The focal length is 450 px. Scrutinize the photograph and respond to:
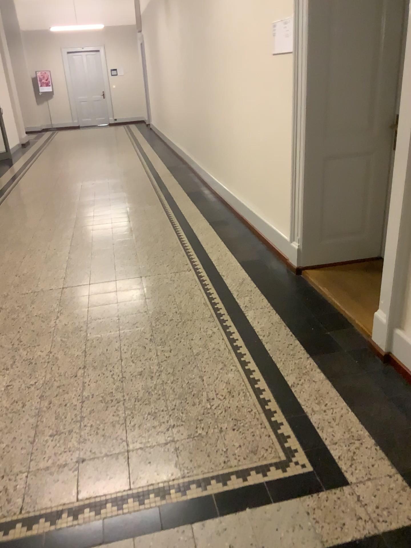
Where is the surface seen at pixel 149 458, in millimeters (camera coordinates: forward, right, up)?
(1868, -225, -783)

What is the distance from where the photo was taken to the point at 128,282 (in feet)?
11.5

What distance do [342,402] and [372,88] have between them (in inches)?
82.0

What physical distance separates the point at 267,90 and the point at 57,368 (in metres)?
2.56

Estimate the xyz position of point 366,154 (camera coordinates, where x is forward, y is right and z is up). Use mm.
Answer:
(3172, 1129, 796)

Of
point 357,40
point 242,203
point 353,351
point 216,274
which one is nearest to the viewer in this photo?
point 353,351

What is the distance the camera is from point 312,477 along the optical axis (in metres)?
1.73

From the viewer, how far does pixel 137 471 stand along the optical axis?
181cm

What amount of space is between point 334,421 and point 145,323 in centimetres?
136

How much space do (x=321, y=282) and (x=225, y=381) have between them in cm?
129

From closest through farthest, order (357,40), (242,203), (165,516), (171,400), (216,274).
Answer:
(165,516) → (171,400) → (357,40) → (216,274) → (242,203)

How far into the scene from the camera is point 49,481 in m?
1.79

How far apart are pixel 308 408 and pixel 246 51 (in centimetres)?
314

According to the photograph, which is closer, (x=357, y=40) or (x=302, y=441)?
(x=302, y=441)

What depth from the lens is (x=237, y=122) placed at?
14.4 feet

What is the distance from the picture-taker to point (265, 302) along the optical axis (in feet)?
10.1

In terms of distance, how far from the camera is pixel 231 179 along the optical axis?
4969 millimetres

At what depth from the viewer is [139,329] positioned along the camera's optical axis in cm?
285

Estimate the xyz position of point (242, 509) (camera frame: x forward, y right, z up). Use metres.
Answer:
(1.62, 0.13, -0.87)

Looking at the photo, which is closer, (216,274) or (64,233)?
(216,274)

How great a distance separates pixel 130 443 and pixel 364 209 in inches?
92.8

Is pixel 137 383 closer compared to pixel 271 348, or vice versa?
pixel 137 383

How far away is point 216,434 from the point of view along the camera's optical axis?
198 centimetres
